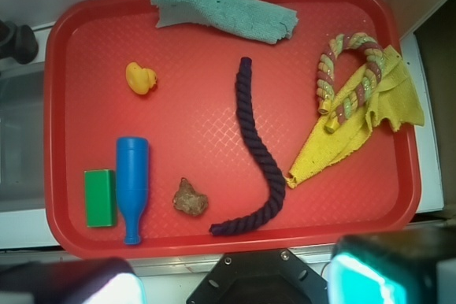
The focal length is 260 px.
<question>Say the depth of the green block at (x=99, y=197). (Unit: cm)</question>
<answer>27cm</answer>
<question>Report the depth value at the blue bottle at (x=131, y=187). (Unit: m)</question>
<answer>0.25m</answer>
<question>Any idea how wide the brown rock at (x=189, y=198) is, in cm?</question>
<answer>3cm</answer>
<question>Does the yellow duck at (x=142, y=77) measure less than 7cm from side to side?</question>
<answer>yes</answer>
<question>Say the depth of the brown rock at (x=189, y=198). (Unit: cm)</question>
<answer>25cm</answer>
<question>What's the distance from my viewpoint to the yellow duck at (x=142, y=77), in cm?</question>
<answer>26cm</answer>
